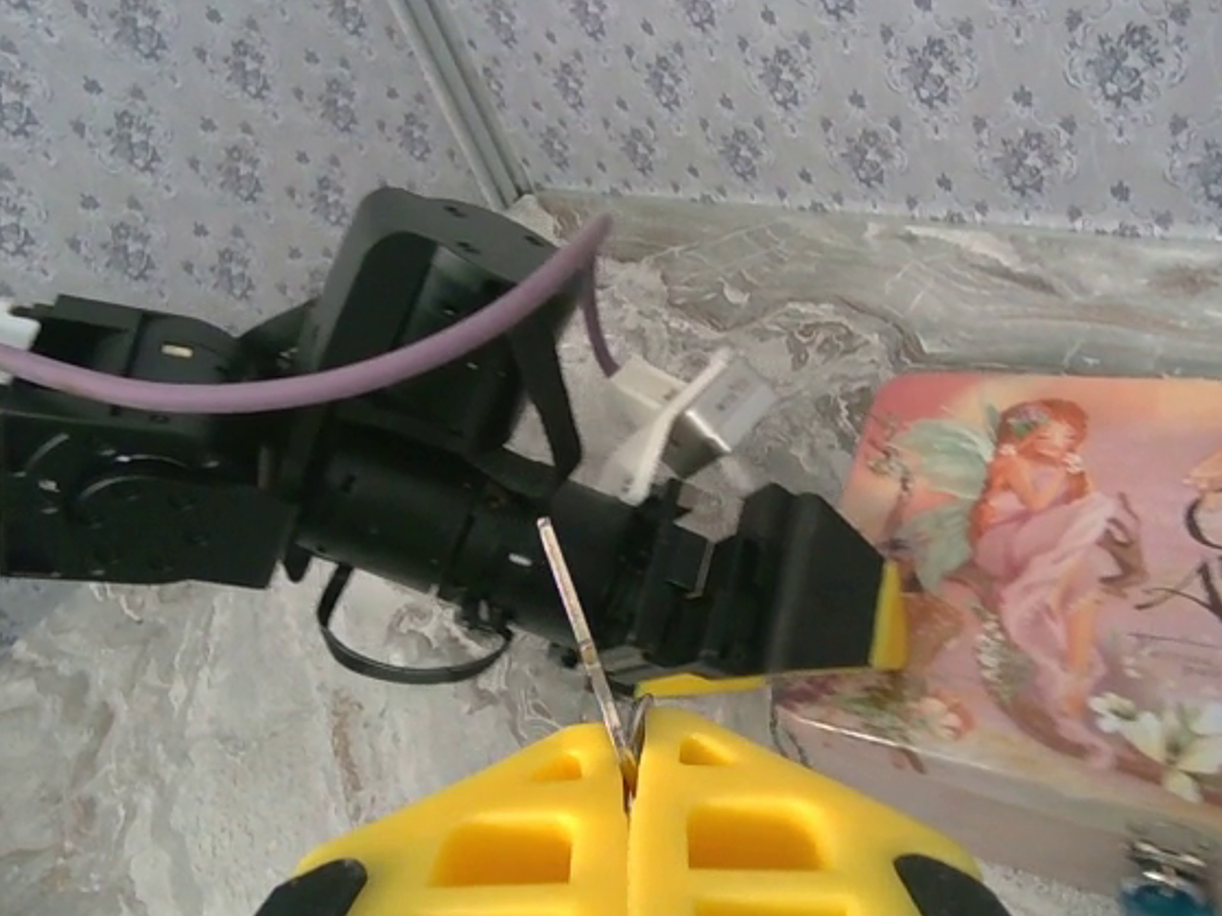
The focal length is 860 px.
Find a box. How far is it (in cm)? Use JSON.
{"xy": [1098, 707], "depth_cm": 26.0}
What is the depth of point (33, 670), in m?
0.607
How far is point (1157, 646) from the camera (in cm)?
26.7
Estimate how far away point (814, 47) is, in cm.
60.4
